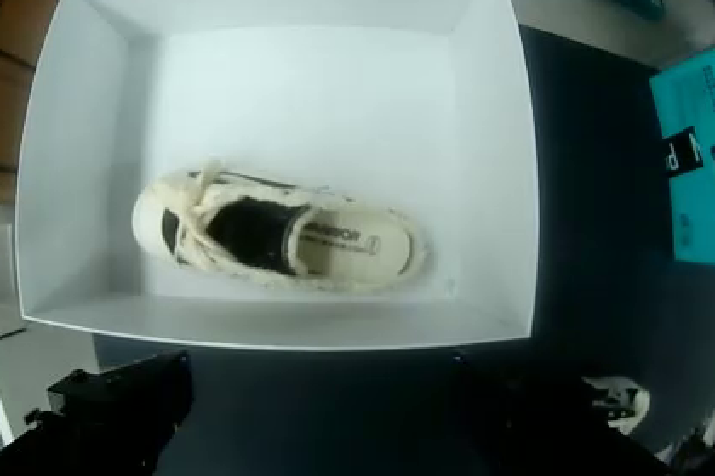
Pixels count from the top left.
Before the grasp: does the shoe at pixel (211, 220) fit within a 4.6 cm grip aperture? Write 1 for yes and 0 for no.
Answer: 0
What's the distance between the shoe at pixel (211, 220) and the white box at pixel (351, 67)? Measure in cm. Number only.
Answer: 21.0
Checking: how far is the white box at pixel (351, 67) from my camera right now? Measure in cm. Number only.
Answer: 34.3
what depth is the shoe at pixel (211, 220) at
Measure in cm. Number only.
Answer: 27.9
